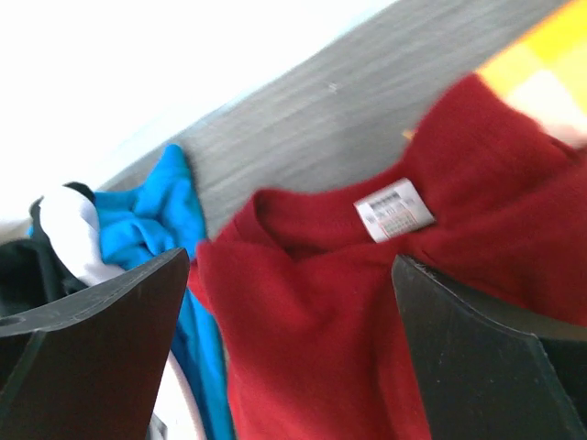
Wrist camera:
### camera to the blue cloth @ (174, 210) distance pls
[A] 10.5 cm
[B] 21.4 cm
[B] 21.4 cm

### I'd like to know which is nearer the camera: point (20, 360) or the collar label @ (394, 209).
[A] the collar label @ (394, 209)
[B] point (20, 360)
[B] point (20, 360)

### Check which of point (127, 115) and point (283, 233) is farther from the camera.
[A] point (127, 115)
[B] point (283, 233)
[A] point (127, 115)

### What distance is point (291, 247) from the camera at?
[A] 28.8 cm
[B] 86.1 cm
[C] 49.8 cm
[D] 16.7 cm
[D] 16.7 cm

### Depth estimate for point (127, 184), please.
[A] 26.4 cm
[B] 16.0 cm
[A] 26.4 cm

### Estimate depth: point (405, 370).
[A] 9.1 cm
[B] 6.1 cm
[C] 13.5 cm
[C] 13.5 cm

